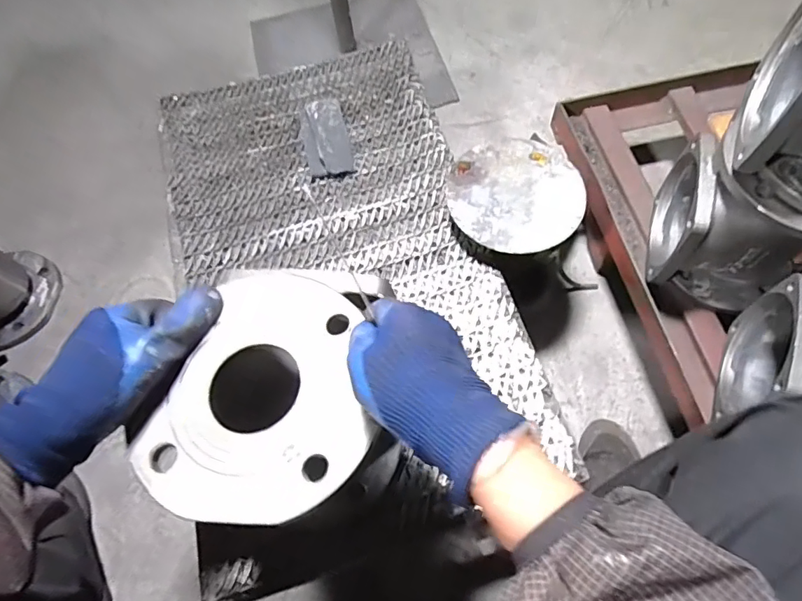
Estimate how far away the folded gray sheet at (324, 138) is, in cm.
69.4
